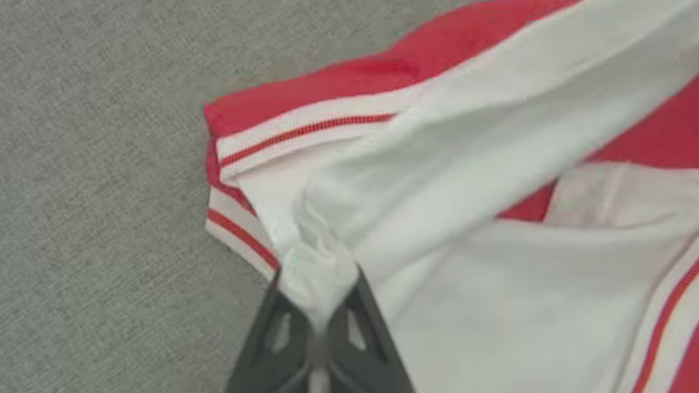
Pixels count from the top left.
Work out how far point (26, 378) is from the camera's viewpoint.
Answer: 20.2 cm
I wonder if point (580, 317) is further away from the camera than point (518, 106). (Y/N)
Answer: Y
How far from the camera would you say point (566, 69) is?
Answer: 13.7 cm
